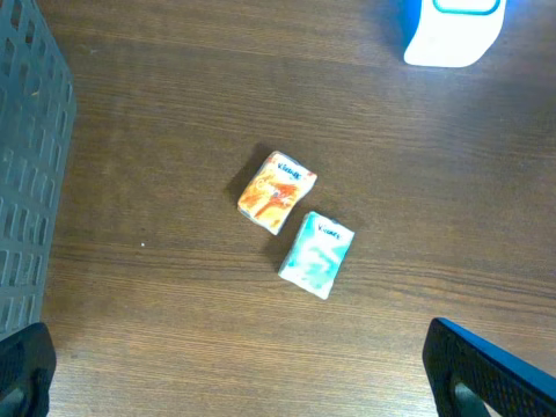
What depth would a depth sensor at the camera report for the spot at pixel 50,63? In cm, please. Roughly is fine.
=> Roughly 33 centimeters from the viewpoint.
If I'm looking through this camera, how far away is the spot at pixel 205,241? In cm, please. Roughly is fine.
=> I'd estimate 40 centimeters.
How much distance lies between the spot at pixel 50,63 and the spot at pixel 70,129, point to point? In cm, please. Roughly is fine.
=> 9 centimeters
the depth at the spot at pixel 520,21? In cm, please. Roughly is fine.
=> 51 centimeters from the camera.
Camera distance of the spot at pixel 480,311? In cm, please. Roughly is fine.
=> About 42 centimeters from the camera.
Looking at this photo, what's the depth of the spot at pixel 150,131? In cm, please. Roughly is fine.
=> About 42 centimeters from the camera.
